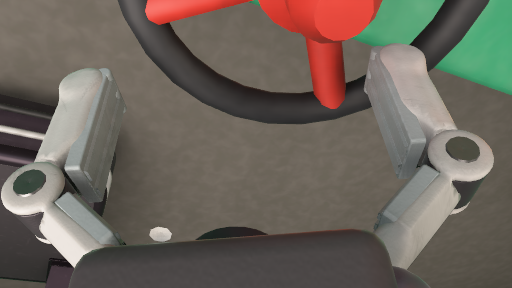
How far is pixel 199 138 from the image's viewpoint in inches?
52.94

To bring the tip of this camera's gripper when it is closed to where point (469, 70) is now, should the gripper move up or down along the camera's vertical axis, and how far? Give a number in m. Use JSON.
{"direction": "up", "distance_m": 0.034}

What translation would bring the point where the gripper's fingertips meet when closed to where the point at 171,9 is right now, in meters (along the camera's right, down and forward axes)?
(-0.017, -0.013, -0.017)

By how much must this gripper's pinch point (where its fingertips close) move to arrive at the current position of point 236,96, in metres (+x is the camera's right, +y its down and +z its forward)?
(-0.002, 0.005, 0.004)

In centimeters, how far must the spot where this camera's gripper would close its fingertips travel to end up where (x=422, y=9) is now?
19.3

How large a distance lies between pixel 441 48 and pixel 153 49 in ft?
0.261

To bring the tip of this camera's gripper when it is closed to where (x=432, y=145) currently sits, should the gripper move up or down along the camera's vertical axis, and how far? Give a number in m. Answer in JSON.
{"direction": "down", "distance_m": 0.020}

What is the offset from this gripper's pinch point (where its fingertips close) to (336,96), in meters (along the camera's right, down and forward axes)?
(0.028, 0.005, 0.007)

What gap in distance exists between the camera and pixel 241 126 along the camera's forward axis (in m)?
1.329

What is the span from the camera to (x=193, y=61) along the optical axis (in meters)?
0.115

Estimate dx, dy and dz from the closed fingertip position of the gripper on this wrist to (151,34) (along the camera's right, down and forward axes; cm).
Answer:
(-2.3, -0.8, -1.3)

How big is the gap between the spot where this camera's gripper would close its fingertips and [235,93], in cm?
0.6

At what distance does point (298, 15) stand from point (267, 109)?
0.044m

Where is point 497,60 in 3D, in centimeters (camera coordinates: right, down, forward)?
(17.2, -5.9, 29.6)

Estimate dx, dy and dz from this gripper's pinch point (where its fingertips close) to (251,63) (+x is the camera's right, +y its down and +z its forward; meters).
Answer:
(-0.009, -0.208, 1.059)

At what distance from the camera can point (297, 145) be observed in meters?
1.411

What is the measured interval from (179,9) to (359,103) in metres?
0.060

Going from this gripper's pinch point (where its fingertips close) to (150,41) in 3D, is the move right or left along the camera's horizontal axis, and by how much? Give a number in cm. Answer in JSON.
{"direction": "left", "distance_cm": 2.3}

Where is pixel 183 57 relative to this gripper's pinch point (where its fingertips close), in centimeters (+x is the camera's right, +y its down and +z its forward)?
(-1.6, -0.4, -0.6)

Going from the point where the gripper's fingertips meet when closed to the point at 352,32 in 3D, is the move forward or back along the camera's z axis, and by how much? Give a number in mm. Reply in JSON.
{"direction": "back", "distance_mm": 33}
